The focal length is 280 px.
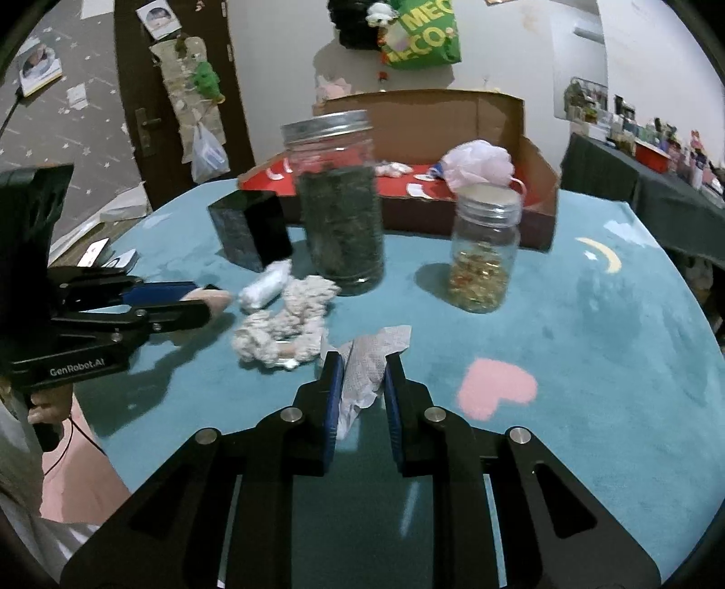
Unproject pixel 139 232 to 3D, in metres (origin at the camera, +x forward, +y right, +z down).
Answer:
(0.435, -0.453, -0.116)

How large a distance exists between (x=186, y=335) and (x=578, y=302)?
0.296 metres

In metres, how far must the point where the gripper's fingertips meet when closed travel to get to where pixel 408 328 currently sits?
0.031

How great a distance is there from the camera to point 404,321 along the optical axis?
0.183 meters

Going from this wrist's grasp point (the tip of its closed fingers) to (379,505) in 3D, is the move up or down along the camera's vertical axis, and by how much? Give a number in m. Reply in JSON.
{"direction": "down", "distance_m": 0.058}

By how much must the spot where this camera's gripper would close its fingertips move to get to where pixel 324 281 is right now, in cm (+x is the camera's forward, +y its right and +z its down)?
(5.9, -2.5, -4.2)

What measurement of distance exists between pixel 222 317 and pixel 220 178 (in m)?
1.529

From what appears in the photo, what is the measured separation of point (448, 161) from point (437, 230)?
0.113 meters

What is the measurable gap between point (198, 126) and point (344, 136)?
146.9 cm

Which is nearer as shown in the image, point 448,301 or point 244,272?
point 448,301

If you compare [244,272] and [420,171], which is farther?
[420,171]

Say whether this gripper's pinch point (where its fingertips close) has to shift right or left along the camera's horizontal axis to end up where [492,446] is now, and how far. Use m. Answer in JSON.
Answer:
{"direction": "right", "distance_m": 0.036}

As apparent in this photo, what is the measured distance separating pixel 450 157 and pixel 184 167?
4.680ft

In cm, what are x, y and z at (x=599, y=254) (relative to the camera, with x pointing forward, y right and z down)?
(20.9, 24.8, -3.6)

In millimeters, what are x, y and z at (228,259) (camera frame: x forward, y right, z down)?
(277, -142, -32)

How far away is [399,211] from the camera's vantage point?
0.829 ft

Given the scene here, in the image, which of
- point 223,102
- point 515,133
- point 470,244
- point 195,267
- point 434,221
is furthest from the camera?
point 223,102

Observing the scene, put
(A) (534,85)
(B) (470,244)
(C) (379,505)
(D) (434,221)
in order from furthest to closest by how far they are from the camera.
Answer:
(A) (534,85) → (D) (434,221) → (B) (470,244) → (C) (379,505)

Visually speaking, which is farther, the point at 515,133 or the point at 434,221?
the point at 515,133

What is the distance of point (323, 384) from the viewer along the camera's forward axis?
0.092m

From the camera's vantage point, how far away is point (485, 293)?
0.170 metres

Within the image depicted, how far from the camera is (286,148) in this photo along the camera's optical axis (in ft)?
0.511

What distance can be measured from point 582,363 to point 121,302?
0.302 meters

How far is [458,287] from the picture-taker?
0.588ft

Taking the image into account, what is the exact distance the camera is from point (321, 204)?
0.549 ft

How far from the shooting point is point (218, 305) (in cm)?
16.8

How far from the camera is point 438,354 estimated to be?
15.7cm
